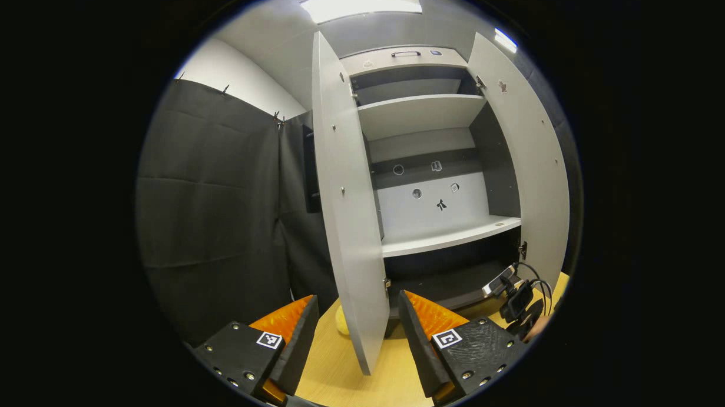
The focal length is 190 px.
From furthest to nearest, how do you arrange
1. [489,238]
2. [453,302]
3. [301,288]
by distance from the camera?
[301,288]
[489,238]
[453,302]

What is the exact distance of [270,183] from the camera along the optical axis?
3.294 ft

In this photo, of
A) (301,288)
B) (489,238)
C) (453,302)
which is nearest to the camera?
(453,302)

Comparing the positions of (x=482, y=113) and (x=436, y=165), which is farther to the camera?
(x=436, y=165)

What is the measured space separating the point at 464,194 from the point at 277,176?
37.49 inches

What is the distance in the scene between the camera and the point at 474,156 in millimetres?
623

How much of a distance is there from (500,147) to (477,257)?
1.470ft

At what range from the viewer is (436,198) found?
65.1 cm

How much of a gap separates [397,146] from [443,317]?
67.3 cm

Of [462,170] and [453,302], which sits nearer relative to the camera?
[453,302]

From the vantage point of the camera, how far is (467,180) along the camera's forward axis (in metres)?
0.634

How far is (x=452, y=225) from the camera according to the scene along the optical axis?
2.090 ft

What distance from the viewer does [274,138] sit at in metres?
1.027

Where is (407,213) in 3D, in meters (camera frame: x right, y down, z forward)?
(0.163, 0.040, 0.667)

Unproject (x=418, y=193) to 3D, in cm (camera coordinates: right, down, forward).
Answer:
(20.5, -4.1, 66.3)

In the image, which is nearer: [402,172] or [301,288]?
[402,172]

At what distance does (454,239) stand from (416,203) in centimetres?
28.7

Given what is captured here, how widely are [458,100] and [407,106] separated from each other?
0.534 ft

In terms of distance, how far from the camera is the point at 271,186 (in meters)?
0.999

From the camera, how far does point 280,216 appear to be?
977mm

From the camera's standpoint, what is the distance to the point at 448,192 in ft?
2.115

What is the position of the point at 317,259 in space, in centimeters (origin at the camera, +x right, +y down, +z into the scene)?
(-22.2, 31.1, 86.8)

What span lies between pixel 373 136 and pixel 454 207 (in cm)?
42.3
